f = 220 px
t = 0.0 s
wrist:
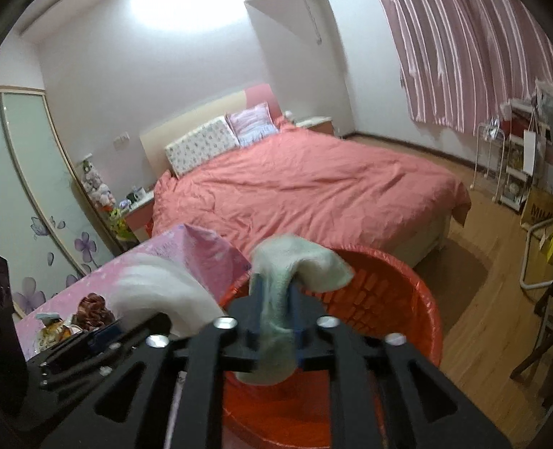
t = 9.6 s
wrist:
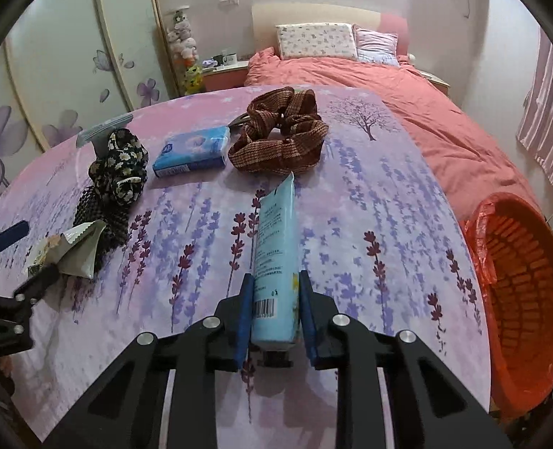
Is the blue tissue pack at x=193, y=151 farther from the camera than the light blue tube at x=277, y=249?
yes
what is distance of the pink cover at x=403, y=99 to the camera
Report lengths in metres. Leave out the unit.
0.89
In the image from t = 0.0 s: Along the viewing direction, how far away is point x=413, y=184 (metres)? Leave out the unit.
0.72
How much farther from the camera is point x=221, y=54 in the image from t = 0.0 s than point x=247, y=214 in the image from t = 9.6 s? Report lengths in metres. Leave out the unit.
1.53
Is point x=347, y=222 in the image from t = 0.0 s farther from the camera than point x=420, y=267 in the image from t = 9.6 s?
yes
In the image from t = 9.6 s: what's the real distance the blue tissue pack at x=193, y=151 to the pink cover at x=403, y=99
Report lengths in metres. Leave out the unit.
1.19
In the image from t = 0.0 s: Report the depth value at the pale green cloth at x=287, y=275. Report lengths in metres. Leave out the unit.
0.11
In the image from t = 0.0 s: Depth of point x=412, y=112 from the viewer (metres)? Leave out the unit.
1.70
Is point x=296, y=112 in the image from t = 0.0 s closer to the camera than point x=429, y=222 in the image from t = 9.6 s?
no
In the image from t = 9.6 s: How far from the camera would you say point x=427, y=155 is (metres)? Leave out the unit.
0.59
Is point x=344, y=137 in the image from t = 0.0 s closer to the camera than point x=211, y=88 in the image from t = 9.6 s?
no
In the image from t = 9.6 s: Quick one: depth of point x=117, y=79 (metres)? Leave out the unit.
0.93
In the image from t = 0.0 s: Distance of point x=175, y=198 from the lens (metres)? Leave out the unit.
1.39
